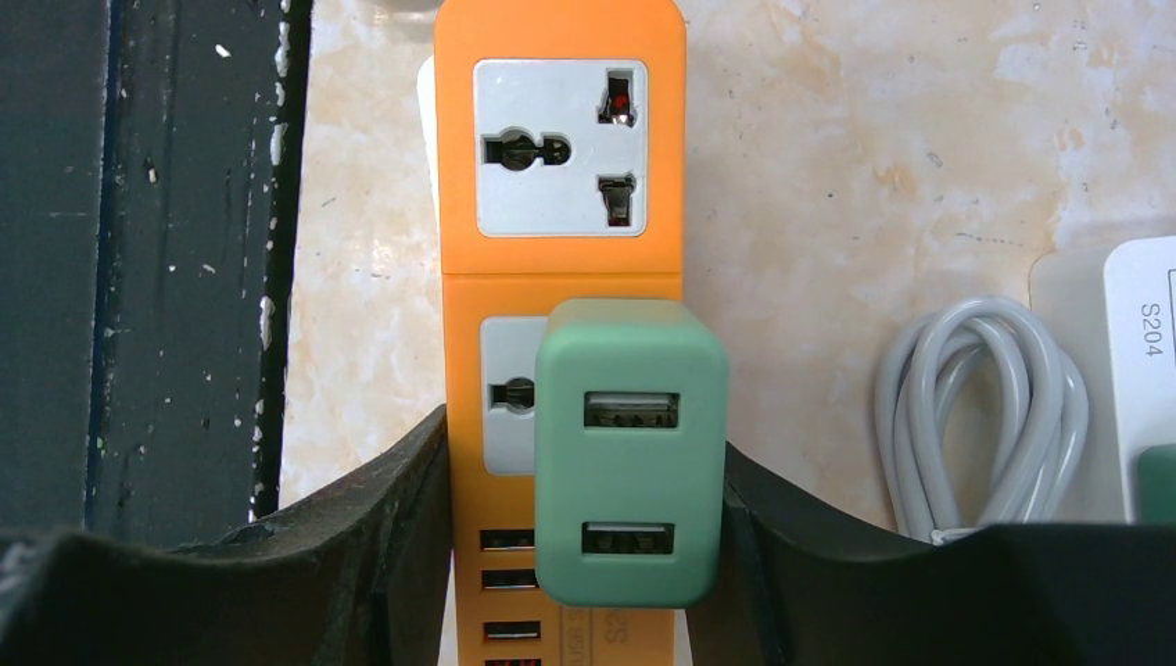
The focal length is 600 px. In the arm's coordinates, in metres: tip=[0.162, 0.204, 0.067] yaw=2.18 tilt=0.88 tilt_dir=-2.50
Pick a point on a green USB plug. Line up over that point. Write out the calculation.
Green USB plug: at (631, 471)
Spot straight below the gripper: (572, 419)
Gap right in the image ≈ 0.013 m
Gap up in the image ≈ 0.002 m
Image right, in the arm's axes = (cos(yaw), sin(yaw)) = (cos(2.18), sin(2.18)) = (-0.572, 0.820)
Image up, in the arm's axes = (-sin(yaw), cos(yaw)) = (-0.820, -0.572)
Move = gap right × image right + gap up × image up = 0.013 × (-0.572, 0.820) + 0.002 × (-0.820, -0.572) = (-0.009, 0.010) m
New position = tip + move = (0.162, 0.204) + (-0.009, 0.010) = (0.153, 0.214) m
Distance to move = √((-0.009)² + 0.010²) = 0.013 m
Lined up to begin with (within 0.02 m)? 0.013 < 0.02, so yes
